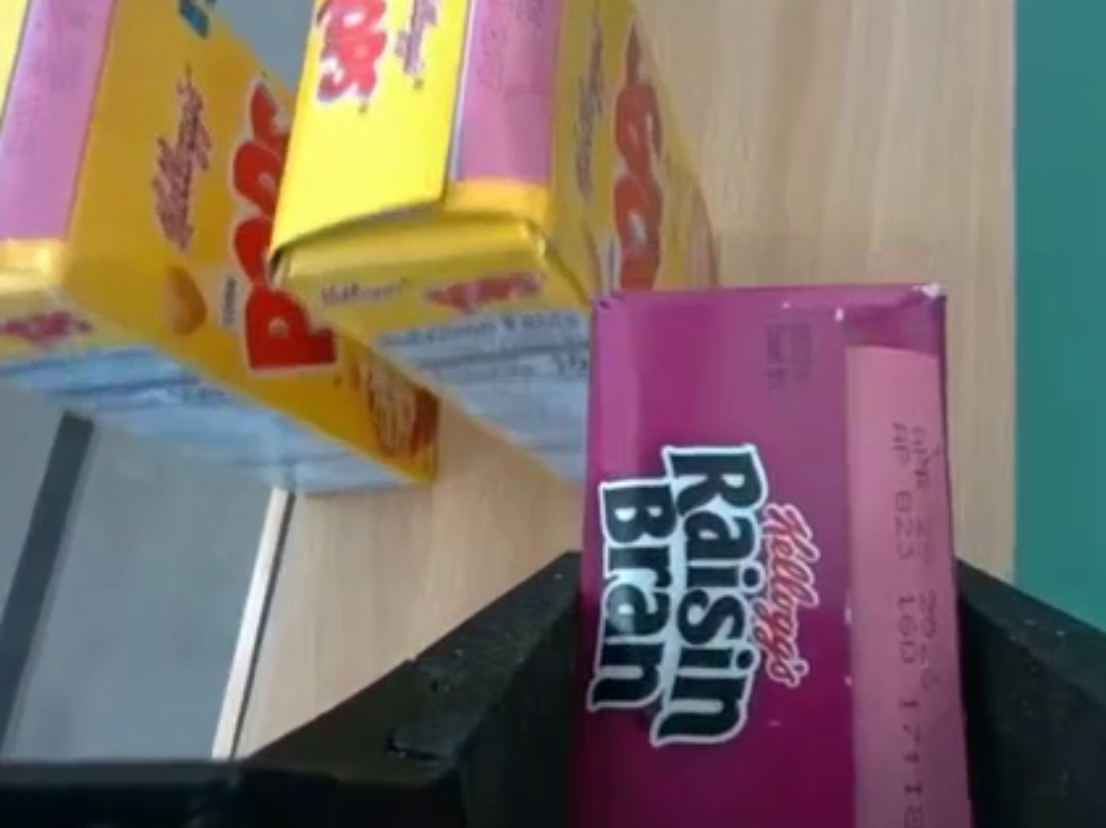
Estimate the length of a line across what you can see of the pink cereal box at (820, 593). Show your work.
True span: about 3.8 cm
Edge pixels: (580, 593), (955, 593)
Apparent span = 955 - 580 = 375 px
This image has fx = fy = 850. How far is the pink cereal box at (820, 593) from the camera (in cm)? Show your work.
Distance from the camera = focal length * true span / apparent span = 850 * 3.8 / 375 = 8.6 cm
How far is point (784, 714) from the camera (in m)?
0.082
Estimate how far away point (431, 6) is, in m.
0.118
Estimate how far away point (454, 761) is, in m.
0.058
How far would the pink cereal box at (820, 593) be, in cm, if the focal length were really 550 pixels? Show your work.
Distance from the camera = focal length * true span / apparent span = 550 * 3.8 / 375 = 5.6 cm
